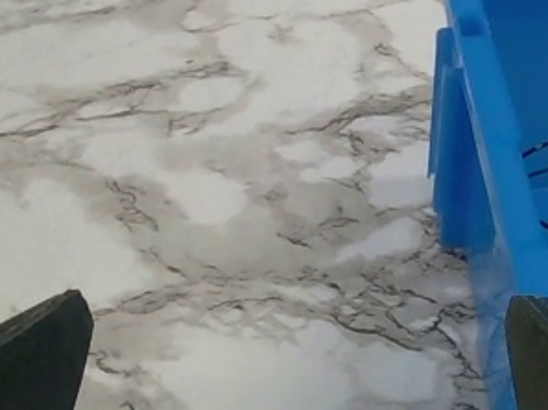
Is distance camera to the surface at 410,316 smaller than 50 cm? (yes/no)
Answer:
yes
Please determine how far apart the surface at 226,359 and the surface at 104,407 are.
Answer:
approx. 4.9 cm
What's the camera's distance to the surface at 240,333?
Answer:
approx. 29.3 cm
